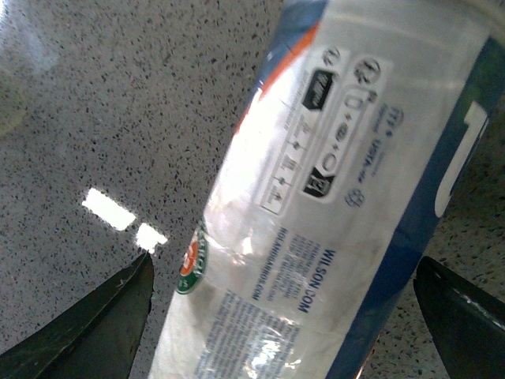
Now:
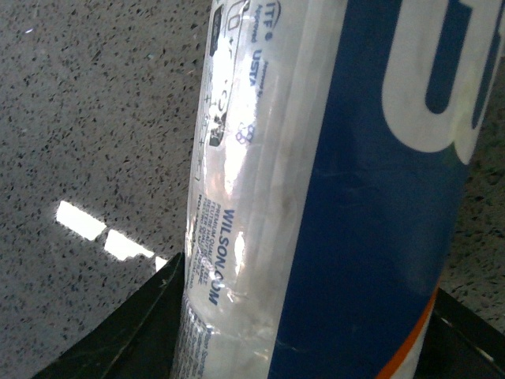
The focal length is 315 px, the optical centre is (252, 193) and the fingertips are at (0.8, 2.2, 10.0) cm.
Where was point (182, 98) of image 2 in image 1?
[240, 98]
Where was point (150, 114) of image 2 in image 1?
[211, 110]
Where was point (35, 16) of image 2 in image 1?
[116, 23]
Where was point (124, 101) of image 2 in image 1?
[188, 98]
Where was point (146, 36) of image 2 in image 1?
[211, 43]
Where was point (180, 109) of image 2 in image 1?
[237, 107]
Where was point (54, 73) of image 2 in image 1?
[128, 72]
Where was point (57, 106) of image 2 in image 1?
[128, 101]
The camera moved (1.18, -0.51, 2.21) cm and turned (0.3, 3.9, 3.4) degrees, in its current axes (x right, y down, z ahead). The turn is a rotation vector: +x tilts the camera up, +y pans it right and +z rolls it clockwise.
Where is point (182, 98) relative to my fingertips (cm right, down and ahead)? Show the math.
In image 1: (240, 98)
Lens distortion: small
Corrected for the turn = (240, 98) rotated by (-0.3, -3.9, -3.4) degrees = (213, 101)
Disparity in x = 213 - 182 = 31 px
Pixels from centre = 213 - 252 = -39 px
Depth = (focal length * move right - pixels from centre * move ahead) / disparity = (315 * 1.18 - (-39) * 2.21) / 31 = (371.7 - (-86.19)) / 31 = 457.89 / 31 = 14.8 cm
Right of the camera = (x - centre x) * depth / focal length = (182 - 252) * 14.8 / 315 = -3.3 cm
Down from the camera = (y - centre y) * depth / focal length = (98 - 193) * 14.8 / 315 = -4.5 cm
Offset = (right, down, depth) - fingertips = (-3.3, -4.5, 14.8) - (0.8, 2.2, 10.0) = (-4.1, -6.7, 4.8) cm
Would the fingertips close on that exact spot? no
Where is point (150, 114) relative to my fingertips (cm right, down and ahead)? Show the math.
In image 1: (211, 110)
Lens distortion: small
Corrected for the turn = (211, 110) rotated by (-0.3, -3.9, -3.4) degrees = (184, 114)
Disparity in x = 184 - 150 = 34 px
Pixels from centre = 184 - 252 = -68 px
Depth = (focal length * move right - pixels from centre * move ahead) / disparity = (315 * 1.18 - (-68) * 2.21) / 34 = (371.7 - (-150.28)) / 34 = 521.98 / 34 = 15.4 cm
Right of the camera = (x - centre x) * depth / focal length = (150 - 252) * 15.4 / 315 = -5.0 cm
Down from the camera = (y - centre y) * depth / focal length = (114 - 193) * 15.4 / 315 = -3.9 cm
Offset = (right, down, depth) - fingertips = (-5.0, -3.9, 15.4) - (0.8, 2.2, 10.0) = (-5.8, -6.1, 5.4) cm
Would the fingertips close on that exact spot? no
